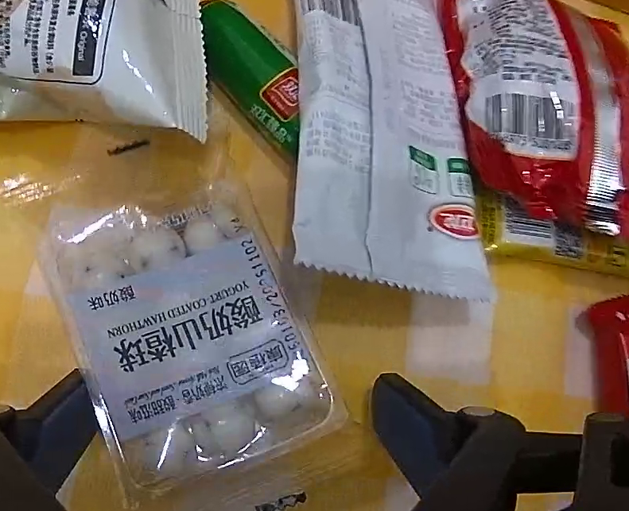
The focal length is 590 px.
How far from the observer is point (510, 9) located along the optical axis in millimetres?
185

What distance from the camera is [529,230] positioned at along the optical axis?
0.178 meters

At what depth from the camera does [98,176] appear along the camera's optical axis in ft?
0.564

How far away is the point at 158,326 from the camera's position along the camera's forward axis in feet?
0.464

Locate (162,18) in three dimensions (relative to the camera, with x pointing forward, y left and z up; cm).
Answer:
(14.1, 3.8, 6.1)

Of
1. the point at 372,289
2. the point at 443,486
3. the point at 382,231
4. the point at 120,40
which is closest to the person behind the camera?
the point at 443,486

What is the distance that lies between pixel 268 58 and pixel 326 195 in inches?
2.07

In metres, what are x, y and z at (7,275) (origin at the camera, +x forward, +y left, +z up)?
(0.160, 0.091, -0.006)

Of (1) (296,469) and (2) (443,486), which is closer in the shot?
(2) (443,486)

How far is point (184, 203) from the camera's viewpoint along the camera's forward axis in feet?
0.537

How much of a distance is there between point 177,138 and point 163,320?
0.064 m

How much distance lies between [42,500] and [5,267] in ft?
0.369

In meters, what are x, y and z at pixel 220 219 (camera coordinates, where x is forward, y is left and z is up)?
(0.160, 0.025, 0.010)

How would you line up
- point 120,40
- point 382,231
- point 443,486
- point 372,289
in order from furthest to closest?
point 372,289 > point 382,231 > point 120,40 > point 443,486

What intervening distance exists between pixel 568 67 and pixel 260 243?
11.1 centimetres

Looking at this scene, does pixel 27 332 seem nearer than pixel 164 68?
No

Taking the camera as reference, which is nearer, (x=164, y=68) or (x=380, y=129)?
(x=164, y=68)

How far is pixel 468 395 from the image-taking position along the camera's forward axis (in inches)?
6.89

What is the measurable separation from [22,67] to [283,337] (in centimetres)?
9.4

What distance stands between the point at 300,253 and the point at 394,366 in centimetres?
5.6

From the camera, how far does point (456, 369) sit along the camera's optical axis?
0.176 meters

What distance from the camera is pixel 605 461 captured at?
0.080 metres

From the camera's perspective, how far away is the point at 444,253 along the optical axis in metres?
0.161
